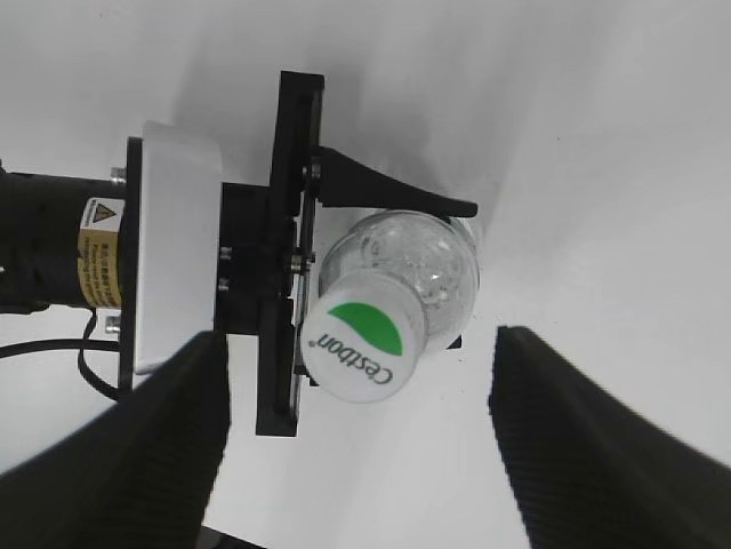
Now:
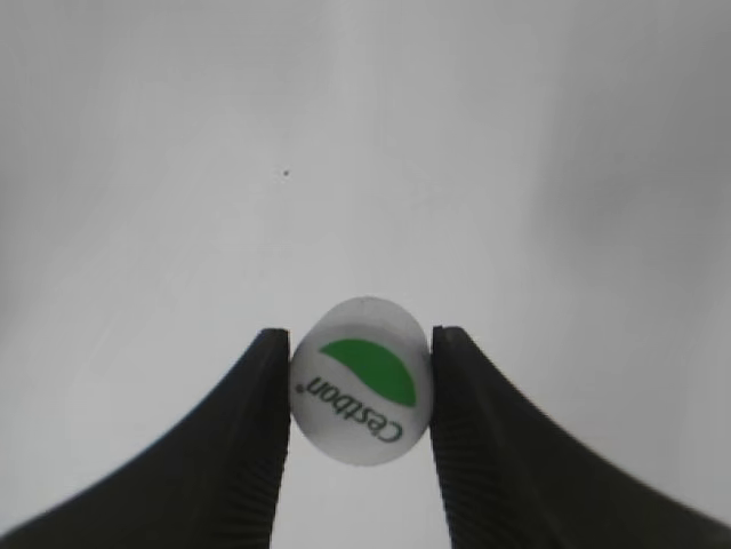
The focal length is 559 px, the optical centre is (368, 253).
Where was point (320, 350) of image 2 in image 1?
moved
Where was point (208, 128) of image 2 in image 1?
out of view
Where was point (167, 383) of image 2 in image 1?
[705, 361]
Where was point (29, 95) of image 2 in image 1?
[674, 134]
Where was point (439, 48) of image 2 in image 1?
out of view
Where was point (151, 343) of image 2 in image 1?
[704, 329]
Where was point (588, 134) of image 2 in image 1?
out of view
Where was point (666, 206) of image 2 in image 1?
out of view
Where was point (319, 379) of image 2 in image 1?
moved
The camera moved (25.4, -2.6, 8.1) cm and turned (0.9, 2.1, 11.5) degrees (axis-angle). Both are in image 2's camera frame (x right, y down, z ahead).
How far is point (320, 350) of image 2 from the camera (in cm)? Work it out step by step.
In image 1: it moved, so can't triangulate
Depth ≈ 10.9 cm
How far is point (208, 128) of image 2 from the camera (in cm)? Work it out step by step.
In image 1: out of view, so can't triangulate
Depth ≈ 20.2 cm
